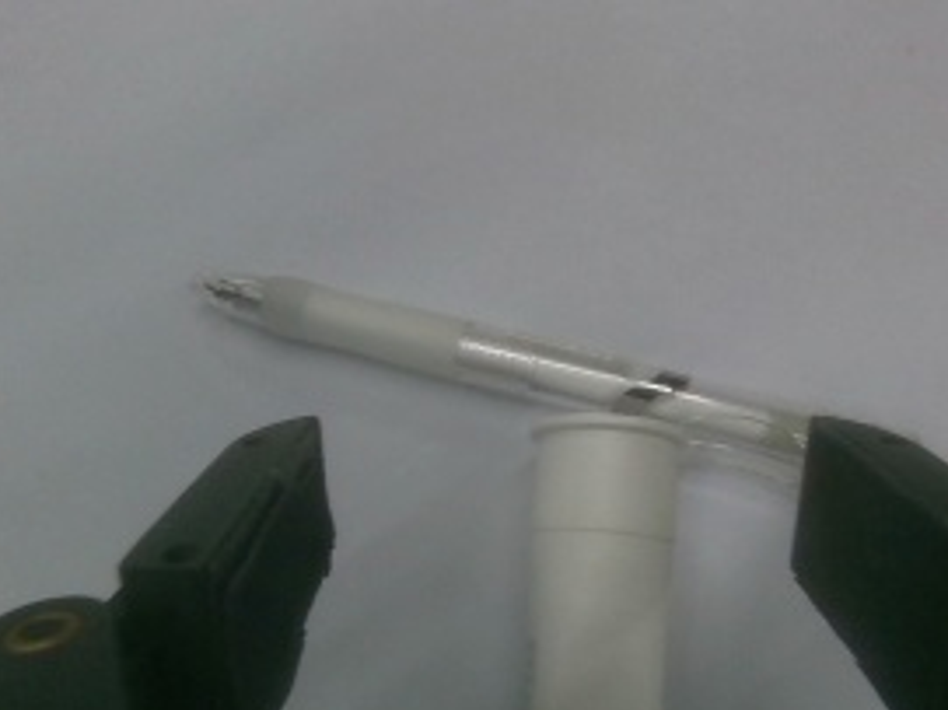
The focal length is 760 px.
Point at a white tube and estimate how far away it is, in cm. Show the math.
Location: (610, 456)
Opposite edges: (532, 624), (661, 631)
Span in the image = sqrt((661 - 532)**2 + (631 - 624)**2) = 129 px
Actual span ~ 2.2 cm
Distance = focal length * actual span / span in the image = 760 * 2.2 / 129 = 13.0 cm
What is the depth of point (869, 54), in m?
0.168
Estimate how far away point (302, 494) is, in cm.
8.9
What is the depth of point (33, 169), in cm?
16.0
